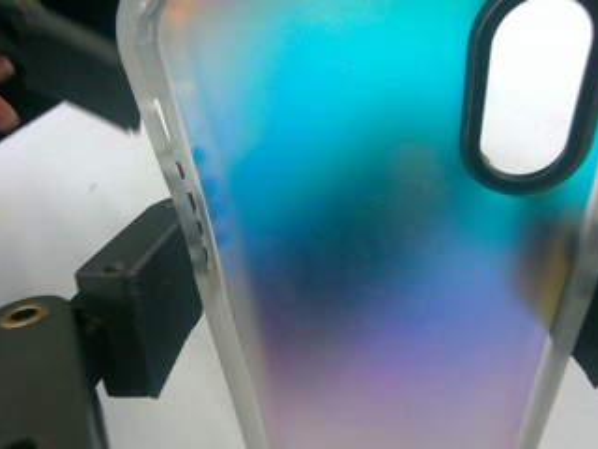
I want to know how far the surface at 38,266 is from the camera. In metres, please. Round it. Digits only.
0.30

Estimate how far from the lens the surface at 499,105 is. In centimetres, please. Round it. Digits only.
26

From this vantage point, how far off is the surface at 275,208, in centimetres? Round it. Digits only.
7

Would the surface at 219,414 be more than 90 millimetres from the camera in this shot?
Yes.

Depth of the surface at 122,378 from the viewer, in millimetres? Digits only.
76

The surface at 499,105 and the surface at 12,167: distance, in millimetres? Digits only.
414

